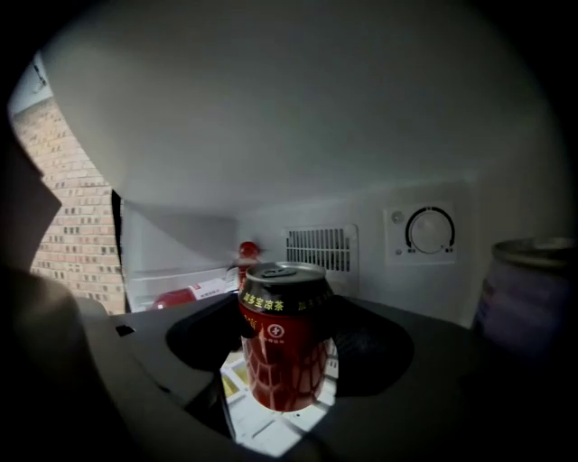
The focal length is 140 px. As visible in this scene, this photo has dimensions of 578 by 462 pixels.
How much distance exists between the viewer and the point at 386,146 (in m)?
0.066

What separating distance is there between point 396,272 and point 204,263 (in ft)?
0.966

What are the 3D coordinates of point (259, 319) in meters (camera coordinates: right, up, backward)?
(-0.016, -0.051, -0.067)

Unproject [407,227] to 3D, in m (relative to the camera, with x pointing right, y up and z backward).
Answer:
(0.117, 0.000, -0.109)

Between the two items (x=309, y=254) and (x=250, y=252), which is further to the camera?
(x=250, y=252)

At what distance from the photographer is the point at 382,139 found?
6.1 centimetres

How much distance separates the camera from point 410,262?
10.7 cm

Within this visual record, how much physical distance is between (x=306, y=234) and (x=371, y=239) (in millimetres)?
84

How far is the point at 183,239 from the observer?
0.666ft

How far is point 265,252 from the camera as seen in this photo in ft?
0.767

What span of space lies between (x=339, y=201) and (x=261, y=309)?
0.431 feet

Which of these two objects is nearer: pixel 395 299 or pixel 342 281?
pixel 395 299

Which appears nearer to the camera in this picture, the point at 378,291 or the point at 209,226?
the point at 378,291

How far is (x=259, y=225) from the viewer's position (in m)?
0.238

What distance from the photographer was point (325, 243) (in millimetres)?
170

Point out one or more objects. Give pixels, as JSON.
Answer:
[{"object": "red drink can", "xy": [284, 347]}]

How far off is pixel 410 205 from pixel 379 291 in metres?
0.095

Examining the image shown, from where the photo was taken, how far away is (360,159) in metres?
0.084
